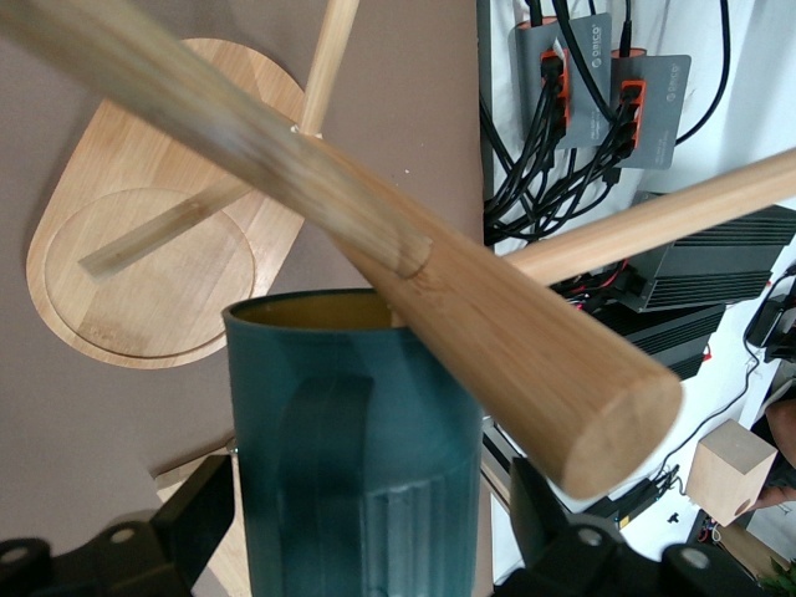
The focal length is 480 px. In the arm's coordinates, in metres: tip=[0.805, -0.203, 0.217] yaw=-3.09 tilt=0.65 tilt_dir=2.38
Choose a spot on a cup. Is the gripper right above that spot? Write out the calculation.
Cup: pixel (355, 449)
Where the gripper would land: (240, 255)
Offset right in the picture ≈ -0.015 m (measured parallel to the ground, though from here the point appears right of the landing spot)
Offset up in the picture ≈ 0.055 m (measured parallel to the ground, though from here the point appears below the landing spot)
Picture right, in the arm's axes = (cos(yaw), sin(yaw)) = (cos(-3.09), sin(-3.09)) = (-0.999, -0.052)
Picture up, in the arm's axes = (-sin(yaw), cos(yaw)) = (0.052, -0.999)
Move = offset right × picture right + offset up × picture up = -0.015 × (-0.999, -0.052) + 0.055 × (0.052, -0.999) = (0.018, -0.054) m
Target = tip + move = (0.805, -0.203) + (0.018, -0.054) = (0.823, -0.257) m
Distance to move = √(0.018² + (-0.054)²) = 0.057 m
Lined up (within 0.02 m)? 0.057 ≥ 0.02, so no
